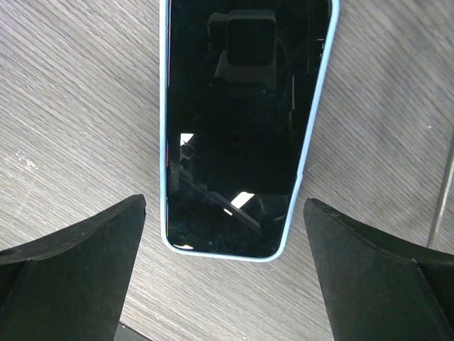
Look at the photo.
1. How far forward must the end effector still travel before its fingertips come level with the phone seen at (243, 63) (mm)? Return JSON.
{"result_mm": 38}
